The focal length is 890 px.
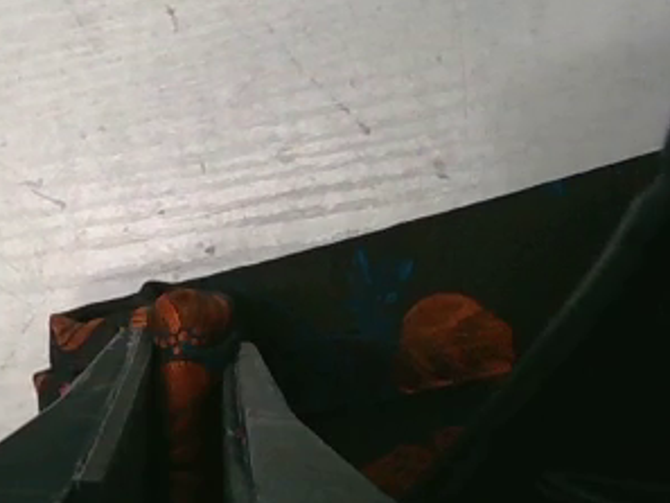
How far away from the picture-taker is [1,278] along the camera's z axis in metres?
0.19

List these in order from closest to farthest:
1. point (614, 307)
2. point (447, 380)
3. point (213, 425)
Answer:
point (614, 307)
point (213, 425)
point (447, 380)

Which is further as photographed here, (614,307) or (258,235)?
(258,235)

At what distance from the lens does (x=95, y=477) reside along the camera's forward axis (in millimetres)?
84

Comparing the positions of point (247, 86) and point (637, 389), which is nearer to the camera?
point (637, 389)

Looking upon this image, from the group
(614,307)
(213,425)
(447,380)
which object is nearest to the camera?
(614,307)

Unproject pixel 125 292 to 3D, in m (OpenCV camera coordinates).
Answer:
(-0.045, 0.009, 0.185)

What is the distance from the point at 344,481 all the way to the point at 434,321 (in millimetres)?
87

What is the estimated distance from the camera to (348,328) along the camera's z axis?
0.17 m

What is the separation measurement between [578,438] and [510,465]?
1.0 centimetres

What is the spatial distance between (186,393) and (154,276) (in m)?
0.06

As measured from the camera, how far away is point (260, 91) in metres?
0.18

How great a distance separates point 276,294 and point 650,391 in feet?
0.28

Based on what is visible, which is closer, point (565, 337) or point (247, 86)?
point (565, 337)

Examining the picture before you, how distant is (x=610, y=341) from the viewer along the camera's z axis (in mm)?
106

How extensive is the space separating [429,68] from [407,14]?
12 millimetres

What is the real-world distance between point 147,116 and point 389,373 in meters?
0.07

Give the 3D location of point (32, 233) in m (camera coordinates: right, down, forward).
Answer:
(-0.065, -0.004, 0.186)

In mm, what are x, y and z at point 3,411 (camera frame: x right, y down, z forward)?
(-72, 35, 186)

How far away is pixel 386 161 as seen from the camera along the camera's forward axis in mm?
181

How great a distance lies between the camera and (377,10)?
0.596 feet

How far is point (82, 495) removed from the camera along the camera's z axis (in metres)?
0.08

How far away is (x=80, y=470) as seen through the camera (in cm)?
8.6
